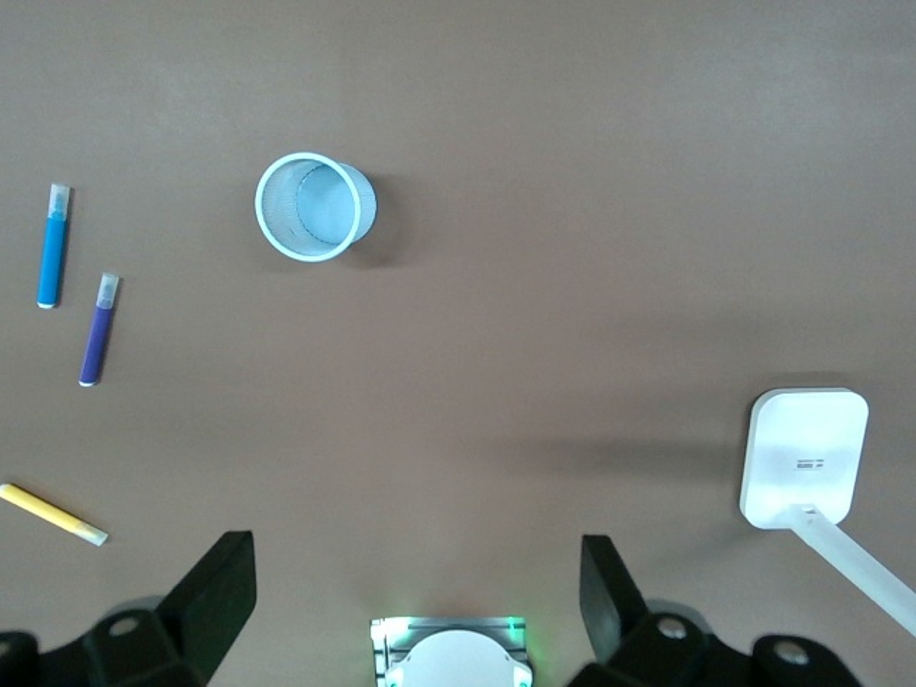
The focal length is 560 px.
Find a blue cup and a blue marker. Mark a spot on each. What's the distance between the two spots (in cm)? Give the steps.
Blue cup: pixel (312, 199), depth ≈ 55.8 cm
Blue marker: pixel (55, 229), depth ≈ 56.5 cm
Gap in the image plane ≈ 27.0 cm
Depth gap = 56.5 − 55.8 = 0.7 cm
Straight-line distance = √(gap in the image plane² + depth gap²) = √(27.0² + 0.7²) = 27.0 cm
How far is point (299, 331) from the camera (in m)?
0.602
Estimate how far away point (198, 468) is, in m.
0.651
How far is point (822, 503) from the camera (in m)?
0.627
